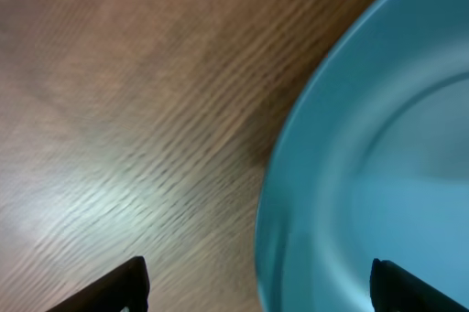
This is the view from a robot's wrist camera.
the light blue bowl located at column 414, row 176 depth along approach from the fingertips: 5.1 centimeters
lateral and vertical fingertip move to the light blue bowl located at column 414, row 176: 6.9 centimeters to the right, then 0.8 centimeters up
